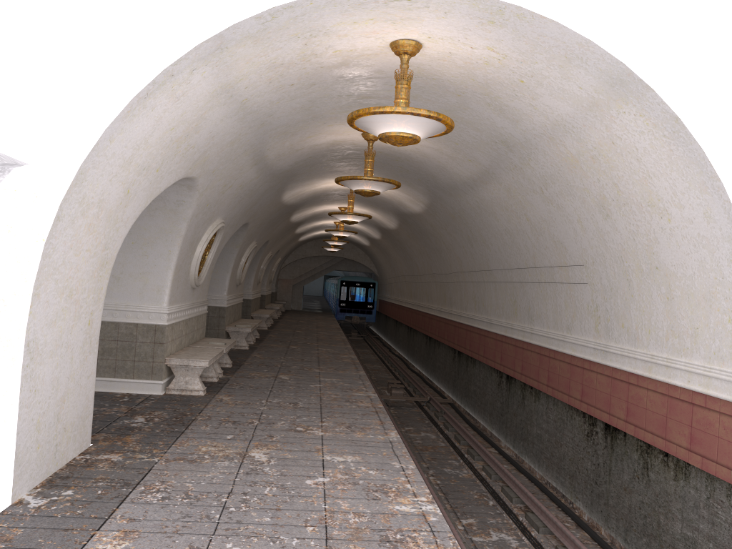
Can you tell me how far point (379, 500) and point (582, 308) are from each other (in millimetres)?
4423

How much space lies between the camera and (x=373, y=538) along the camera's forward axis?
4356 millimetres

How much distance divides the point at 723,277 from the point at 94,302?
5.56m

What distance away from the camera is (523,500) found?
8.22 meters

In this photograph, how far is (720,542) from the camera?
5504mm

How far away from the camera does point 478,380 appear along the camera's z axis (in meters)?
13.7

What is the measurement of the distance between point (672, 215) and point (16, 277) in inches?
245

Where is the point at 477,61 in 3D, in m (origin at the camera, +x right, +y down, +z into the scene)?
(1.07, -2.04, 6.08)

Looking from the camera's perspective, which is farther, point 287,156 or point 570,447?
point 287,156

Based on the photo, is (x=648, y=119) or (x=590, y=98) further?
(x=590, y=98)

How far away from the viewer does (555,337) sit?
9.19 meters

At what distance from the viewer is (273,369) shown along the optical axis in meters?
12.0

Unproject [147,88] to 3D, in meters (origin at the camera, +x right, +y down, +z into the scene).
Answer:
(-1.61, -1.37, 4.67)

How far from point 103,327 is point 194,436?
2.92m

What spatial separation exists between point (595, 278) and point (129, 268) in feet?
20.3

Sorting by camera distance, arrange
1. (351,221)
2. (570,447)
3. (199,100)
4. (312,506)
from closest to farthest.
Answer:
(312,506) → (199,100) → (570,447) → (351,221)

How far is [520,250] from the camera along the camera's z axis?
10256mm

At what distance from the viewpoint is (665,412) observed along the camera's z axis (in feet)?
20.7

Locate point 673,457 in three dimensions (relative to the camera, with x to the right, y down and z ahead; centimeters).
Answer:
(305, 182, 629)

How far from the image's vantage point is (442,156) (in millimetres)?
9855

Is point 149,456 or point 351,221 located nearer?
point 149,456

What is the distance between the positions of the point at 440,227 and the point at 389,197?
161 cm

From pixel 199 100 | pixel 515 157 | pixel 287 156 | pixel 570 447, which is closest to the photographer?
pixel 199 100
